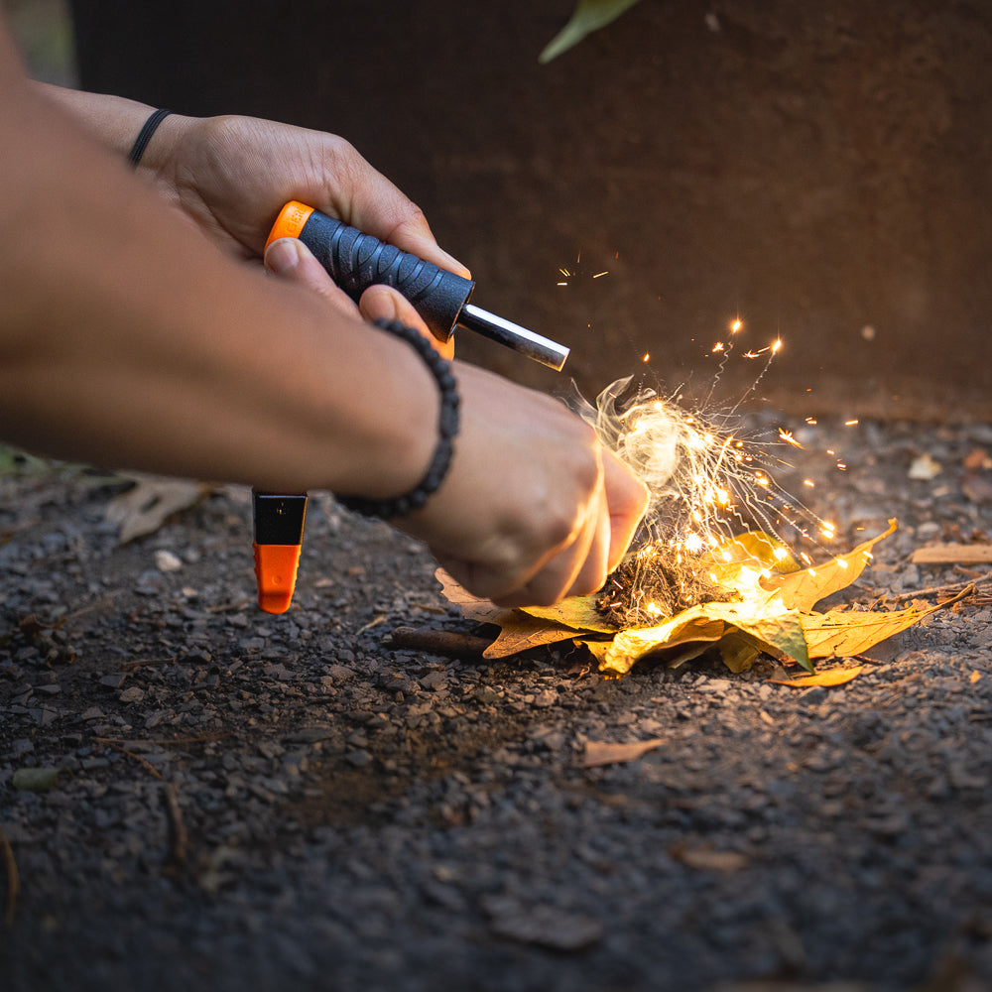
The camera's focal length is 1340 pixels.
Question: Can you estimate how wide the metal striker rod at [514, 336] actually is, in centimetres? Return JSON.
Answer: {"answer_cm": 1.1}

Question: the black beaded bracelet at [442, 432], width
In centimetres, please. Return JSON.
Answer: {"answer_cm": 5.6}

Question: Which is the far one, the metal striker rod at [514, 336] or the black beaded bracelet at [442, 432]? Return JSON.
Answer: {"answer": "metal striker rod"}

